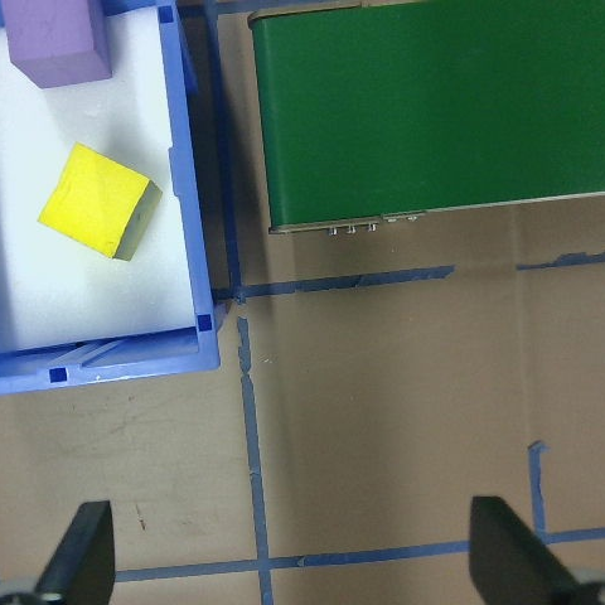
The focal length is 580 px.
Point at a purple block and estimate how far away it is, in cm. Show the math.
Location: (57, 37)
Endpoints: (8, 46), (105, 33)
Apparent span = sqrt((105 - 8)^2 + (46 - 33)^2) = 98 px
Actual span ≈ 6.8 cm
Depth = focal length * actual span / apparent span = 580 * 6.8 / 98 = 40.2 cm
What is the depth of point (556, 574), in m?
0.108
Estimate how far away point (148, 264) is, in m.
0.470
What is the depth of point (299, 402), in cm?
50.4
